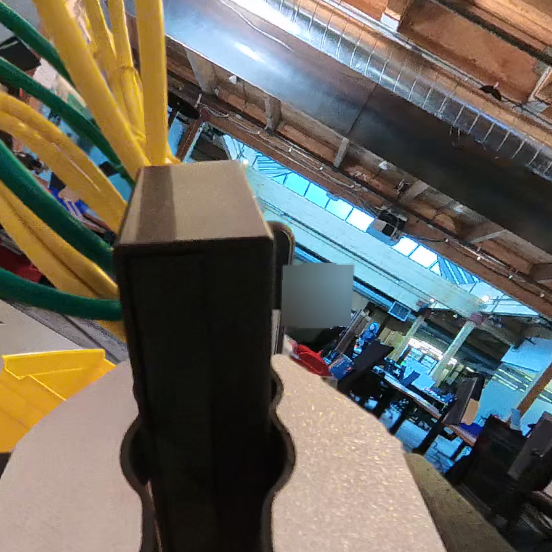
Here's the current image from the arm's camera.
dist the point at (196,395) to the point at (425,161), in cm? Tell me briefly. They're about 480.0 cm apart.
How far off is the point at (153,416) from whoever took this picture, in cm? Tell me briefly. That's 8.9 cm.
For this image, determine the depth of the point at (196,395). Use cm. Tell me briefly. Looks like 8.8 cm.
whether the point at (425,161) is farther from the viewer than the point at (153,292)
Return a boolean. True
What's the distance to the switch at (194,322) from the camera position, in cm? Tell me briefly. The switch at (194,322) sits about 8.3 cm away.
